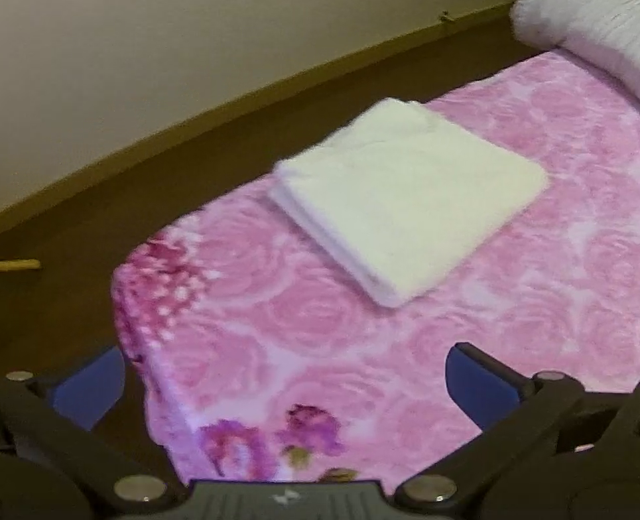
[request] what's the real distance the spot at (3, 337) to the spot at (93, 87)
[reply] 70.6 centimetres
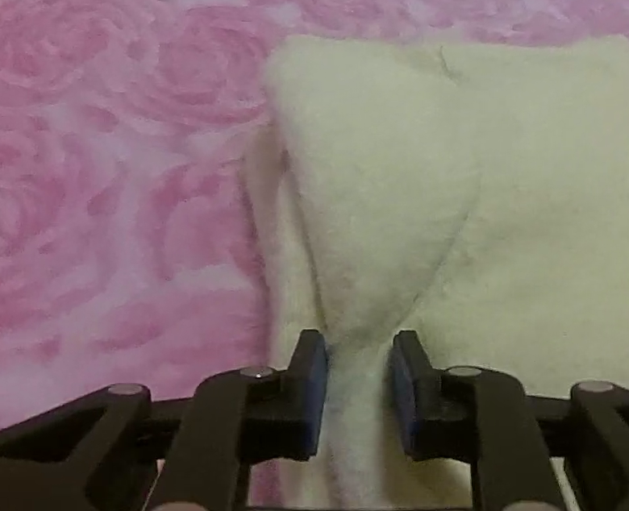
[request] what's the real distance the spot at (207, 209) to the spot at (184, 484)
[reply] 18.8 centimetres
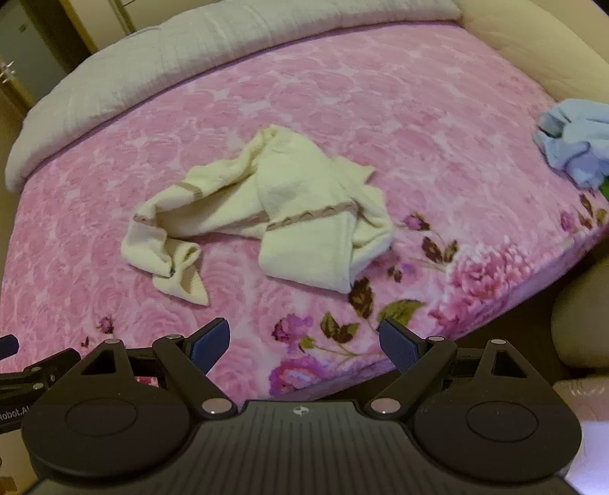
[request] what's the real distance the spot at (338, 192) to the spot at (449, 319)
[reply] 26.1 centimetres
